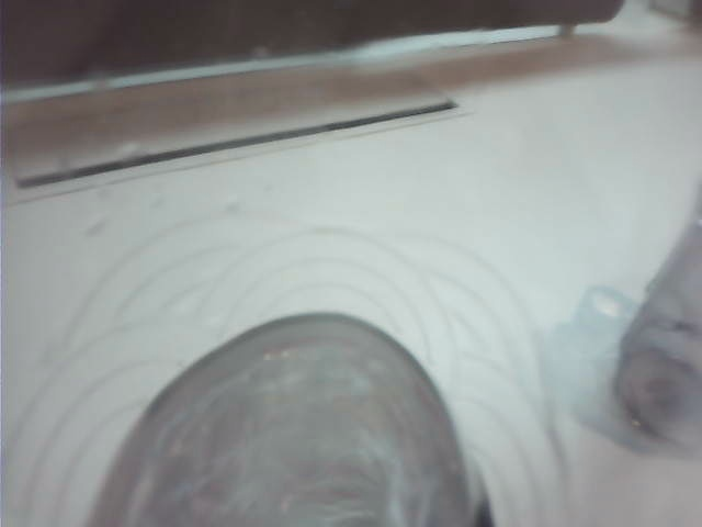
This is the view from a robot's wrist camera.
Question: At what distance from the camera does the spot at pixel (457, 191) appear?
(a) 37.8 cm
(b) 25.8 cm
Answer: a

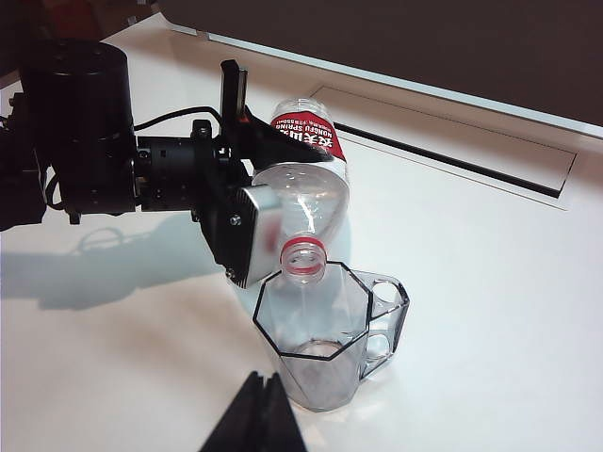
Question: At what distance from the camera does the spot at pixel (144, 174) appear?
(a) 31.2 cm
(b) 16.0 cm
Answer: a

